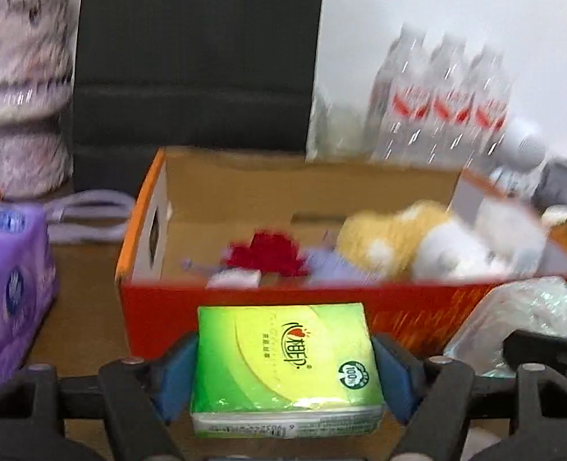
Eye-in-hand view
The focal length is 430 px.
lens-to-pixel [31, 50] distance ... 14.6 inches
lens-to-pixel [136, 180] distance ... 17.2 inches
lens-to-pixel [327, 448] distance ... 7.8 inches
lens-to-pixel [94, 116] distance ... 16.0 inches
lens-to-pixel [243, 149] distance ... 17.7 inches
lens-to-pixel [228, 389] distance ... 5.0 inches
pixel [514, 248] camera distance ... 11.1 inches
